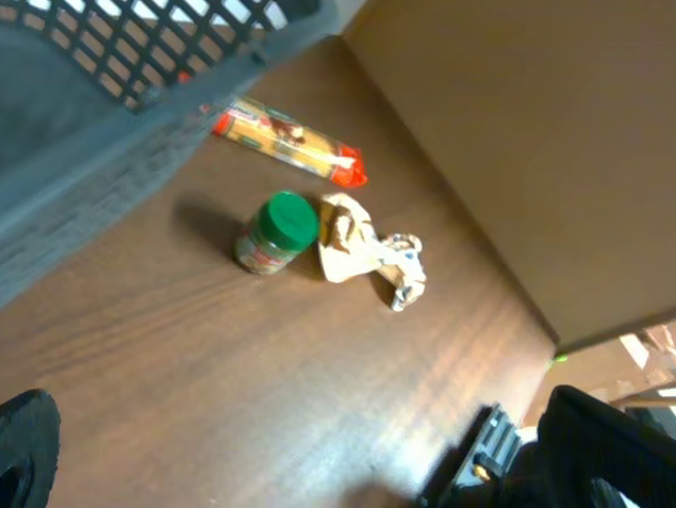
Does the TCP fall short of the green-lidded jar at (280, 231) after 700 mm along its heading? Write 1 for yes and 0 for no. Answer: 0
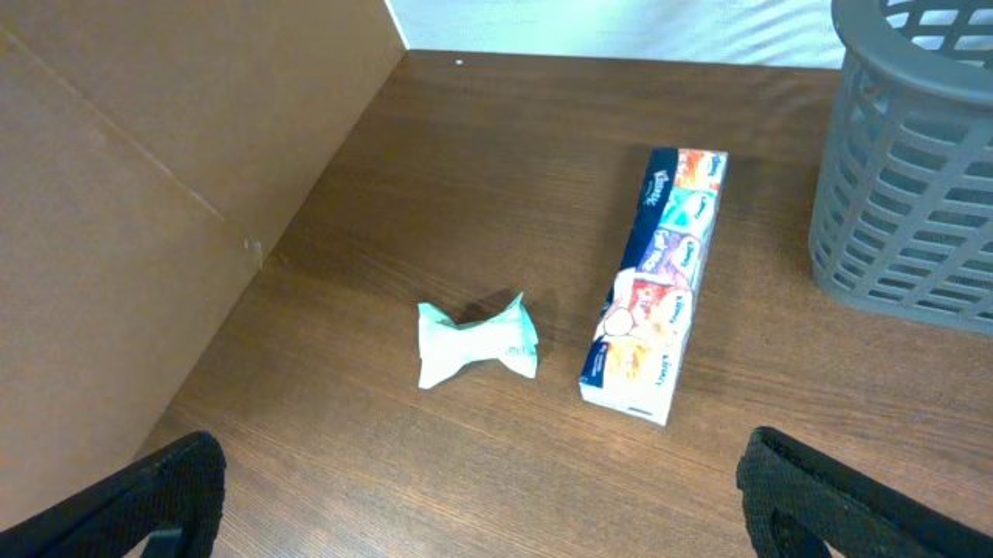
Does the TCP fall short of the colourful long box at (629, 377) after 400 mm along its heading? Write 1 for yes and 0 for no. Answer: 0
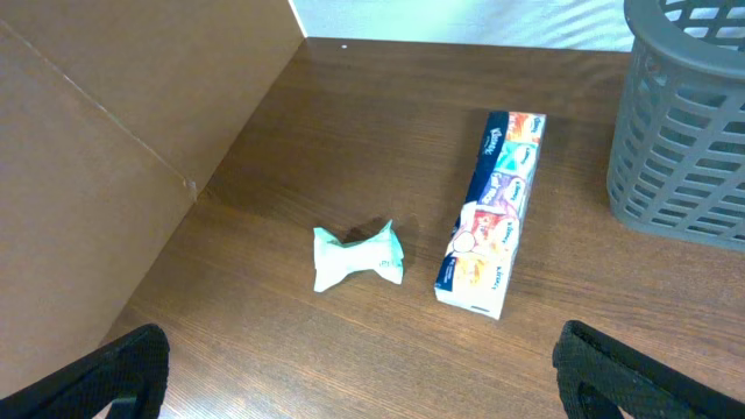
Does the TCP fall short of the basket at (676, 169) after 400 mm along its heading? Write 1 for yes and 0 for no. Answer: 0
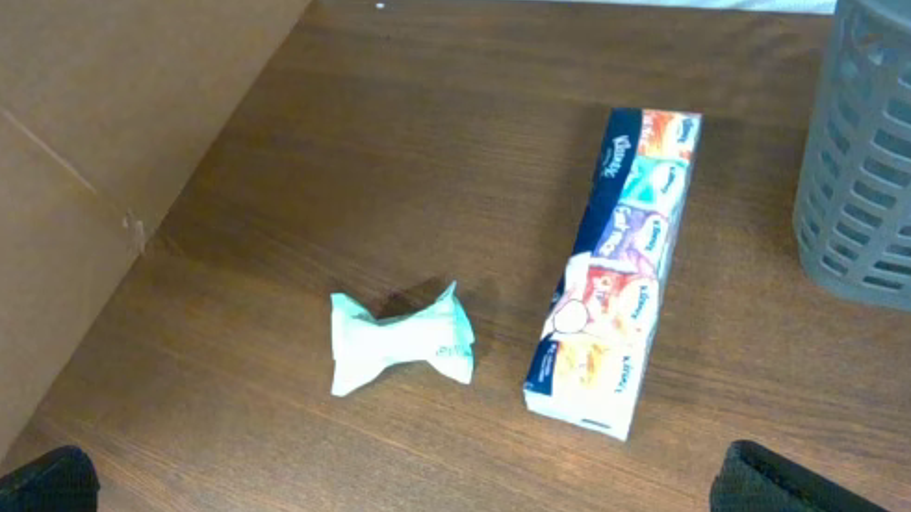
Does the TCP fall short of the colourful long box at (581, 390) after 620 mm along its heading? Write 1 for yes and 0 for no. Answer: 0
